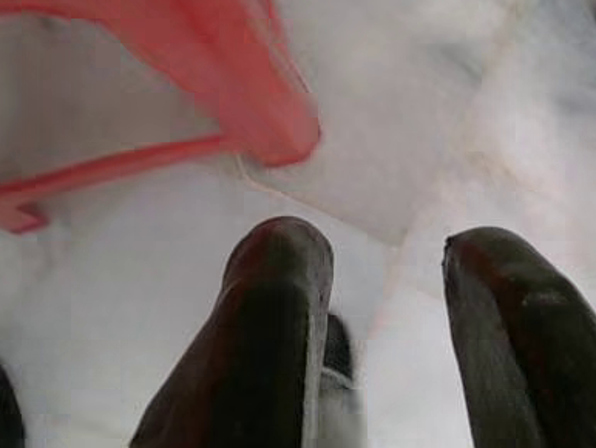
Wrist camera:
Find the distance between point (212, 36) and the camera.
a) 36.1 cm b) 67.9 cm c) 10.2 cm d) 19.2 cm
a)
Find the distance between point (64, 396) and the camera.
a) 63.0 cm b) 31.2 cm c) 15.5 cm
a)
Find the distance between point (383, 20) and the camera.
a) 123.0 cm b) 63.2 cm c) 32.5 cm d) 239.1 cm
b)
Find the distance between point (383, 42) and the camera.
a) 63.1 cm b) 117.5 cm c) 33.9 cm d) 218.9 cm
a)
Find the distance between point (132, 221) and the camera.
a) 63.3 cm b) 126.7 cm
a)
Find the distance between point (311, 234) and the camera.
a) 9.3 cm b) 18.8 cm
a)
